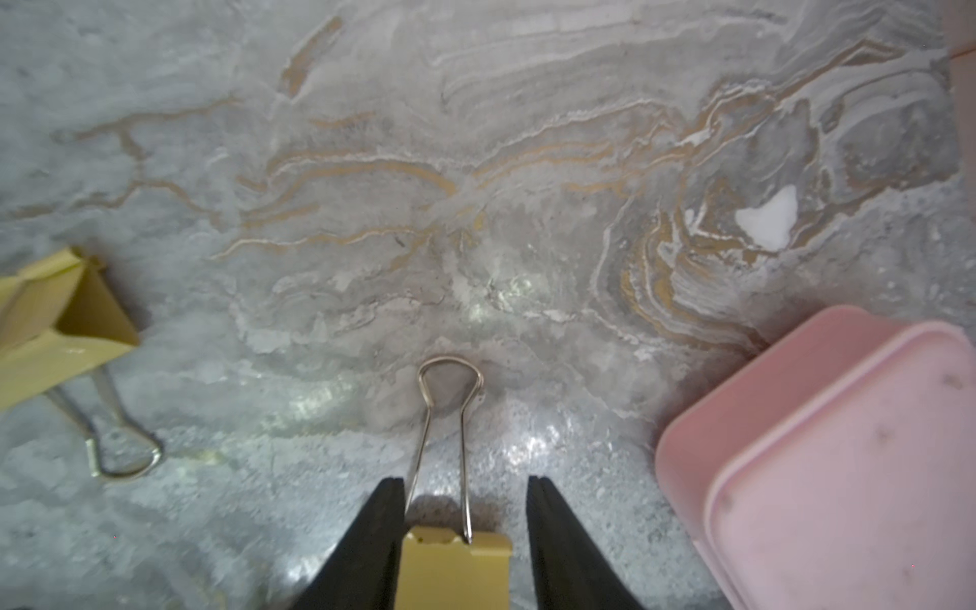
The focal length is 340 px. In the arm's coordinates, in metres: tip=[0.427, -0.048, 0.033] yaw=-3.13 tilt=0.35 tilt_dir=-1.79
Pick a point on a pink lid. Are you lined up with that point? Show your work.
Pink lid: pixel (846, 450)
Where the gripper would land: (465, 454)
Offset right in the picture ≈ 0.104 m
Offset up in the picture ≈ 0.013 m
Picture right, in the arm's axes = (cos(yaw), sin(yaw)) = (cos(-3.13), sin(-3.13)) = (-1.000, -0.012)
Picture up, in the arm's axes = (-sin(yaw), cos(yaw)) = (0.012, -1.000)
Move = offset right · picture right + offset up · picture up = 0.104 · (-1.000, -0.012) + 0.013 · (0.012, -1.000) = (-0.104, -0.014) m
New position = tip + move = (0.427, -0.048) + (-0.104, -0.014) = (0.323, -0.062) m
Length of the move = √((-0.104)² + (-0.014)²) = 0.105 m
Lined up (within 0.02 m)? 0.105 ≥ 0.02, so no
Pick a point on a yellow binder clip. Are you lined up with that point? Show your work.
Yellow binder clip: pixel (455, 566)
Where the gripper would land: (465, 454)
Offset right in the picture ≈ -0.004 m
Offset up in the picture ≈ -0.030 m
Picture right, in the arm's axes = (cos(yaw), sin(yaw)) = (cos(-3.13), sin(-3.13)) = (-1.000, -0.012)
Picture up, in the arm's axes = (-sin(yaw), cos(yaw)) = (0.012, -1.000)
Move = offset right · picture right + offset up · picture up = -0.004 · (-1.000, -0.012) + (-0.030) · (0.012, -1.000) = (0.004, 0.030) m
New position = tip + move = (0.427, -0.048) + (0.004, 0.030) = (0.431, -0.018) m
Length of the move = √(0.004² + 0.030²) = 0.030 m
Lined up (within 0.02 m)? 0.030 ≥ 0.02, so no
